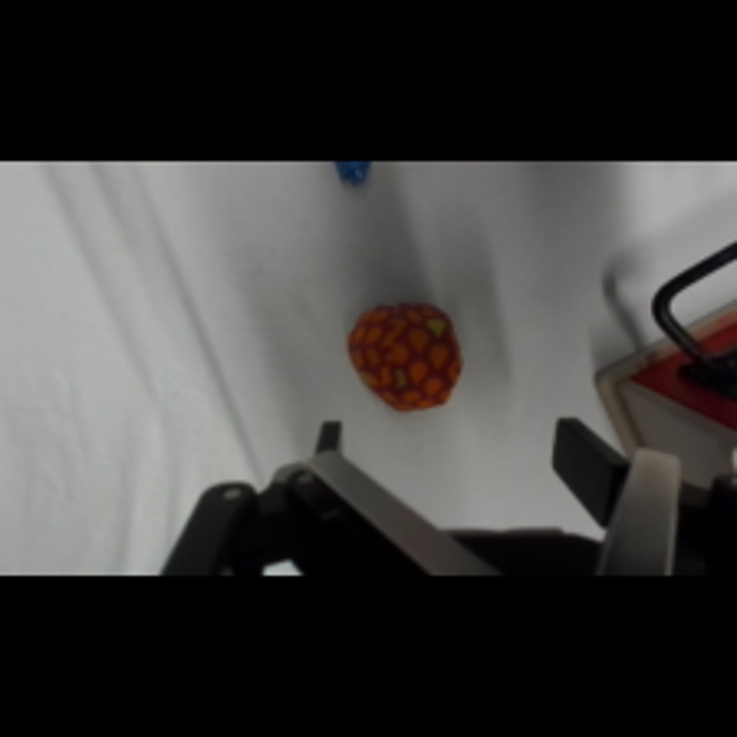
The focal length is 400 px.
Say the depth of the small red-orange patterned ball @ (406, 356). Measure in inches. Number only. 8.4
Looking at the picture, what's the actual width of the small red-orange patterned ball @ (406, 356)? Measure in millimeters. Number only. 62
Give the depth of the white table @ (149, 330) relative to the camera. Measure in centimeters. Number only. 25.8
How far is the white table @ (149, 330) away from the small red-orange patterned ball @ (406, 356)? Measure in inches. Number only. 6.7
